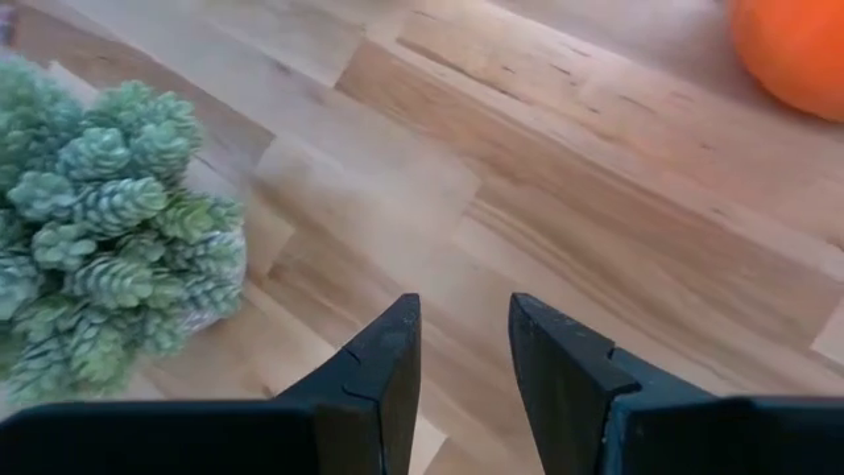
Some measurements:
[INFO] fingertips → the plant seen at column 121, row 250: 0.153 m
